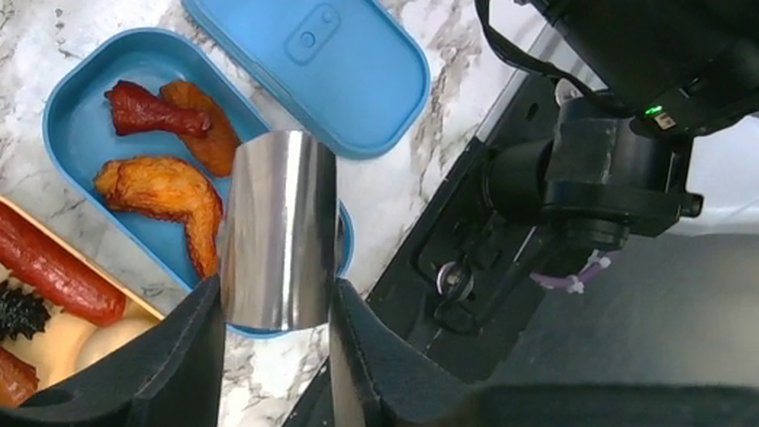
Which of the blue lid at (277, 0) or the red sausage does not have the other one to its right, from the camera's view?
The blue lid
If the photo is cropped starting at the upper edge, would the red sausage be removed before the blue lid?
No
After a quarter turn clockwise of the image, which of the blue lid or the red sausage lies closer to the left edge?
The red sausage
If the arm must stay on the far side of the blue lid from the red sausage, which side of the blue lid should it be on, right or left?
Right
